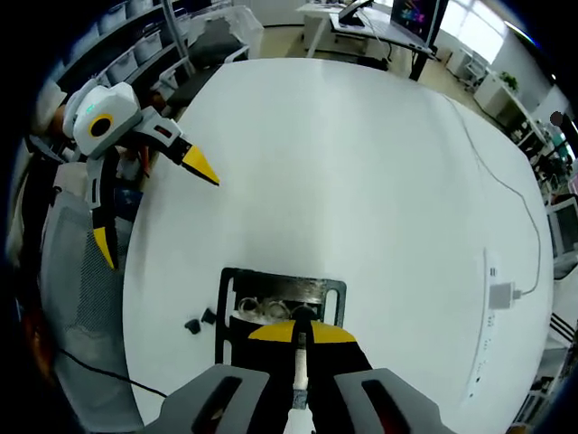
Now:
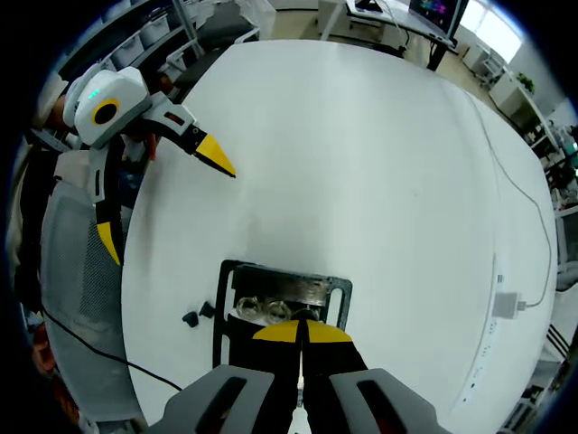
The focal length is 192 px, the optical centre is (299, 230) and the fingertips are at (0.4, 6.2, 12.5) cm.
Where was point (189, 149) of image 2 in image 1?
[176, 160]
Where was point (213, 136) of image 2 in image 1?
[199, 148]
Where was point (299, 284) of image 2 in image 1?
[296, 284]
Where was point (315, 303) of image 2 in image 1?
[312, 301]
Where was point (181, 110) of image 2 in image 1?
[170, 124]
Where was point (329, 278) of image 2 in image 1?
[323, 280]
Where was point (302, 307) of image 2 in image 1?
[300, 305]
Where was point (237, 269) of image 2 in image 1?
[237, 274]
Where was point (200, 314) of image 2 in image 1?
[202, 320]
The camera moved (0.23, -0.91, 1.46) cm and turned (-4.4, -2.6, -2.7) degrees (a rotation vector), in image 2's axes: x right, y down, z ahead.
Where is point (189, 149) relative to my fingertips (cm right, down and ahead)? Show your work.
In image 1: (176, 160)
Lens distortion: too large to triangulate
Estimated depth ≈ 14.6 cm
Right of the camera ≈ -10.3 cm
Down from the camera ≈ -7.5 cm
From the fingertips = (right, down, depth) − fingertips = (-10.3, -7.5, 14.6) − (0.4, 6.2, 12.5) = (-10.7, -13.7, 2.1) cm
Between the fingers? no
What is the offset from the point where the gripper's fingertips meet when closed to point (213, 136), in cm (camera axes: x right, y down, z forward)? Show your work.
In image 1: (199, 148)
Lens distortion: too large to triangulate
Estimated depth ≈ 22.7 cm
Right of the camera ≈ -12.1 cm
Down from the camera ≈ -13.3 cm
From the fingertips = (right, down, depth) − fingertips = (-12.1, -13.3, 22.7) − (0.4, 6.2, 12.5) = (-12.5, -19.5, 10.2) cm
Between the fingers? no
